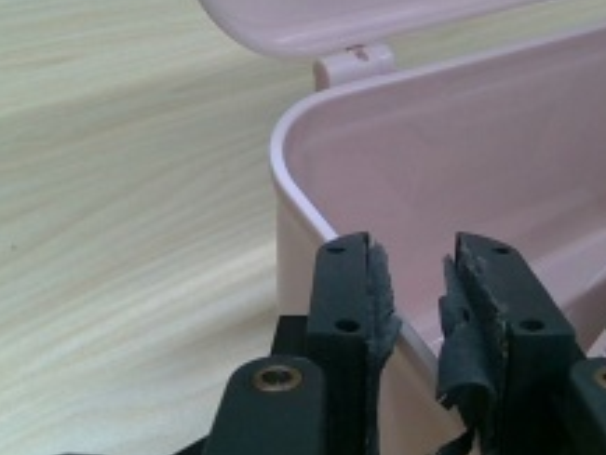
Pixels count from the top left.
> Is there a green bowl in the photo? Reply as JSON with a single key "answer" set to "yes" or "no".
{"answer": "no"}
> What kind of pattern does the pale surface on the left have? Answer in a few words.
Light wood grain
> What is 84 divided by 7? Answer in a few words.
Twelve
> How far is the spot at (x=367, y=202) from me, looking through this camera?
17.9 cm
> Is the spot at (x=244, y=152) further away from the camera than the spot at (x=372, y=87)? True or false?
true
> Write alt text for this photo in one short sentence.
A dark two-fingered gripper is positioned at the rim of an open pink container.
> Distance from camera to the spot at (x=180, y=163) minus distance to the spot at (x=328, y=51): what is it?
15.8 cm
> The point at (x=551, y=132) or the spot at (x=294, y=263): which one is nearer the camera?
the spot at (x=294, y=263)
